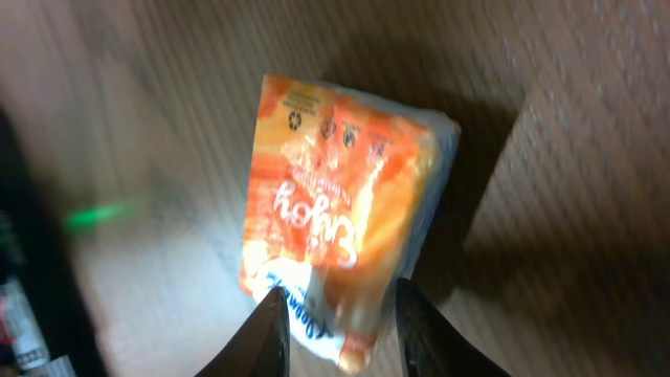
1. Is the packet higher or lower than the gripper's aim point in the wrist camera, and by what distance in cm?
up: 4.4 centimetres
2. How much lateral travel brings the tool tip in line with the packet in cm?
right: 0.5 centimetres
